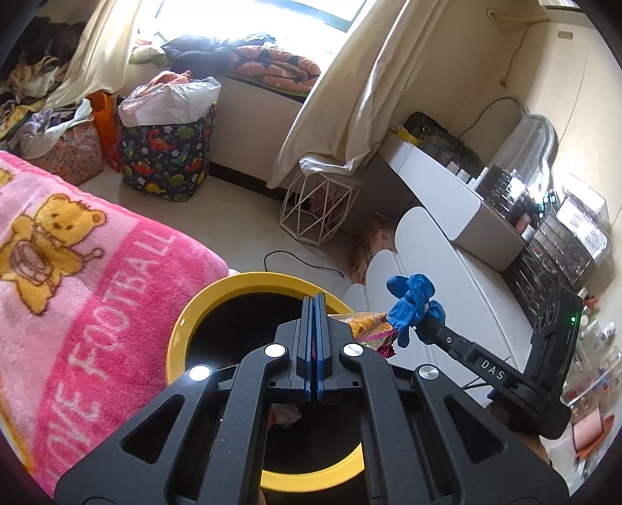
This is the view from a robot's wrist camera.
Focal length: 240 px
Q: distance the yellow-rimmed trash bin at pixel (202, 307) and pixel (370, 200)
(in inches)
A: 53.5
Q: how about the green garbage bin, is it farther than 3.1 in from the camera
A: not found
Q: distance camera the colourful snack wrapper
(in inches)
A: 5.3
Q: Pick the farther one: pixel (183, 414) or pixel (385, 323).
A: pixel (385, 323)
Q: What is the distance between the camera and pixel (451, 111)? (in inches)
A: 44.2
